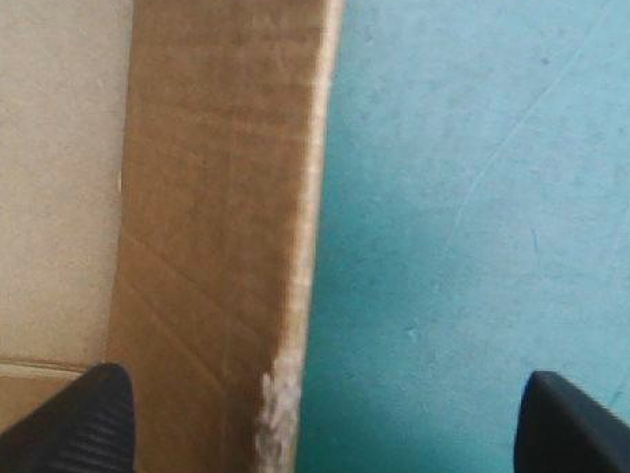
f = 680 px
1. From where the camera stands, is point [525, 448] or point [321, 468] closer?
Point [525, 448]
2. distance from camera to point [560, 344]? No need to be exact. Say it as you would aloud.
Two hundred eleven millimetres
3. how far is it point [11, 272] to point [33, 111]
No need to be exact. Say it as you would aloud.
Forty-seven millimetres
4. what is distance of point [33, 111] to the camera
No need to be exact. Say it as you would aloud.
One hundred ninety-two millimetres
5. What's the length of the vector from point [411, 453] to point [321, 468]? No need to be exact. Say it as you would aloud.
Twenty-nine millimetres
